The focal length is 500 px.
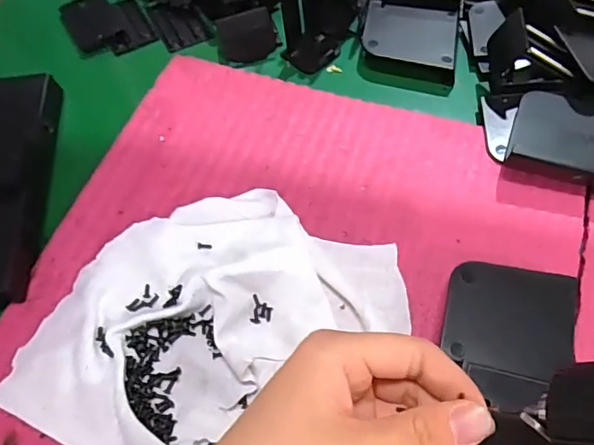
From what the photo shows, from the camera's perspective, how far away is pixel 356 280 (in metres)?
0.291

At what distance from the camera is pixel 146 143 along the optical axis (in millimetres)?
355

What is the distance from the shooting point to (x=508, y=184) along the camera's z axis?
0.317m

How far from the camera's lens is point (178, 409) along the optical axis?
26.9cm

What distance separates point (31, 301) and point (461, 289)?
24.4 centimetres

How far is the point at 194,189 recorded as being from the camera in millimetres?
340

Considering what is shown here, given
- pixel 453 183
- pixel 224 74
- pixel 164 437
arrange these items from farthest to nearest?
pixel 224 74 > pixel 453 183 > pixel 164 437

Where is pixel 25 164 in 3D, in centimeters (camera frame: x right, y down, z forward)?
(-16.2, -3.4, 33.1)

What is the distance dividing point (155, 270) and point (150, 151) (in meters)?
0.090

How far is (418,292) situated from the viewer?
287mm

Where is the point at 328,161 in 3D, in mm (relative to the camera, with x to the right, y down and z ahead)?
(23, -41, 343)

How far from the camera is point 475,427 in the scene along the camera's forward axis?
182 millimetres

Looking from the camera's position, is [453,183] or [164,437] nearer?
[164,437]

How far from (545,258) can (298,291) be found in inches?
5.95

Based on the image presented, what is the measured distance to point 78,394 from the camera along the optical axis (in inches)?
10.84

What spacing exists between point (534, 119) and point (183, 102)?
24.3 cm

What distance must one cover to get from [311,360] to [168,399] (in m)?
0.108

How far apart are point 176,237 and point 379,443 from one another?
0.595 feet

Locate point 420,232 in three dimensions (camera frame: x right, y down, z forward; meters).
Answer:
(0.078, 0.006, 0.307)

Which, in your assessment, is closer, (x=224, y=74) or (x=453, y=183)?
(x=453, y=183)

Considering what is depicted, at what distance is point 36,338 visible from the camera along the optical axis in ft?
0.965

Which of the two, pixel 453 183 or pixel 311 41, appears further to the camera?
pixel 311 41

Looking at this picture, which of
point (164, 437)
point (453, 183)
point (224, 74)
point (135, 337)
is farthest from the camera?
point (224, 74)
